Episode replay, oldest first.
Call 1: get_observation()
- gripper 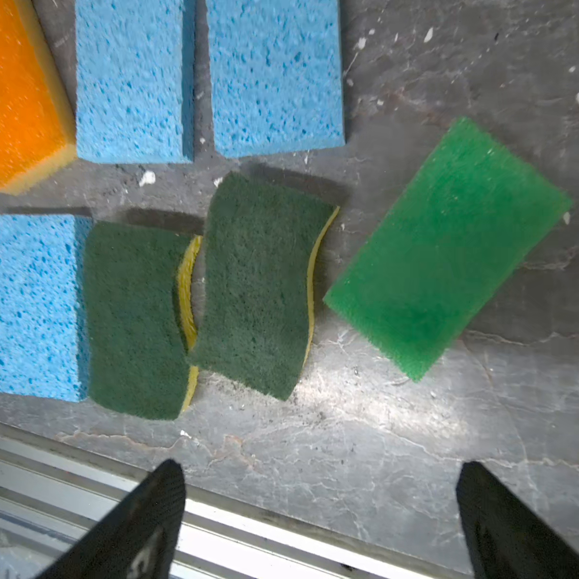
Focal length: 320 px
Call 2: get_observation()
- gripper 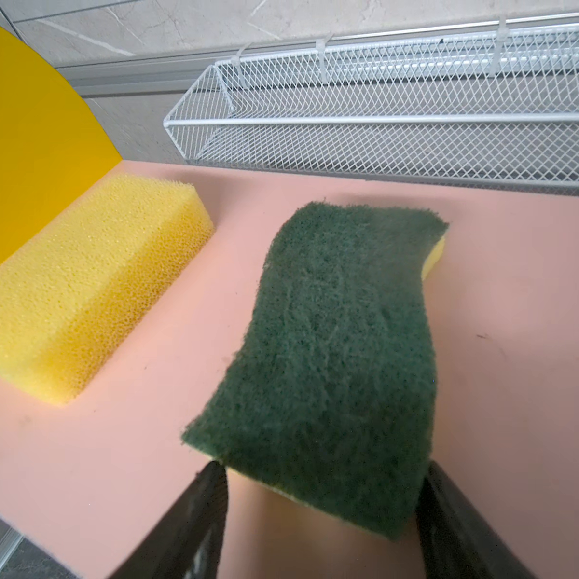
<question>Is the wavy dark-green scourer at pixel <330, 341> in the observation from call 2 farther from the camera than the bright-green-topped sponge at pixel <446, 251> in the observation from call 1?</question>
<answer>nope</answer>
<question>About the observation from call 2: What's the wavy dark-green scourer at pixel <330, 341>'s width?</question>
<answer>2.6 inches</answer>
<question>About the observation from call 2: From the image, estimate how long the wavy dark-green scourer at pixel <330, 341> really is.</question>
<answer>4.3 inches</answer>
